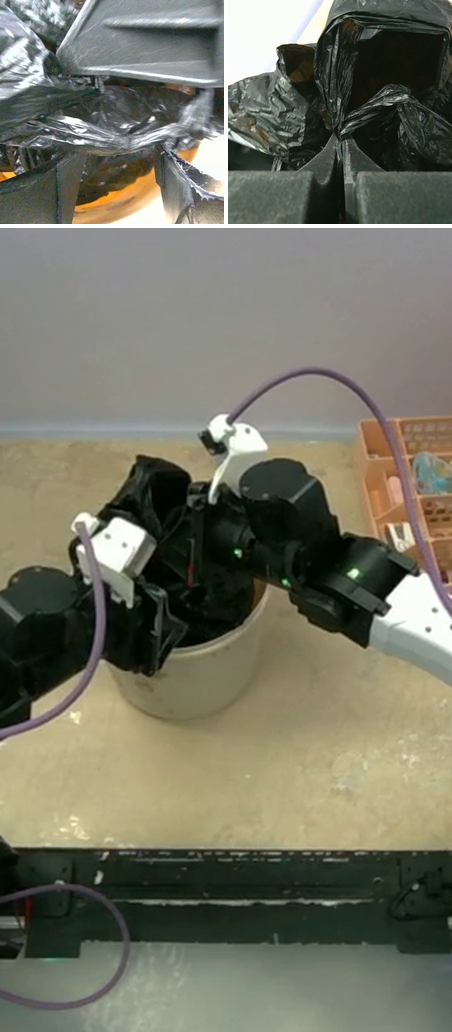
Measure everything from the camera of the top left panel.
What is the distance between the camera and the surface at (222, 156) (cm)? Round it. Leave out the unit.
40
In this photo, does the surface at (20, 22) lie less than 20 cm from the point the shot was taken from?
Yep.
Estimate, in the real 3D scene, the distance from the surface at (222, 156) to the surface at (85, 157). Use cm. Round it. Leave out the unit.
36
From the camera's point of view, how much farther is the surface at (85, 157) than the surface at (161, 119) (cm)? Round it. Leave out the unit.
3
Let me know the depth of the surface at (84, 63). Use cm. Round it. Leave out the unit.
10
